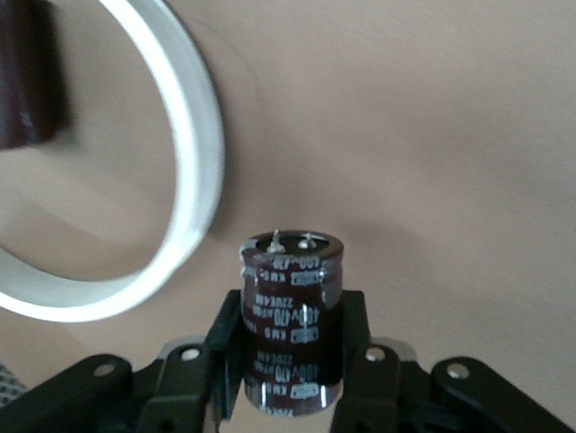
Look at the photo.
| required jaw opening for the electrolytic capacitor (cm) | 2.8 |
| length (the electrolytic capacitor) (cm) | 5.1 |
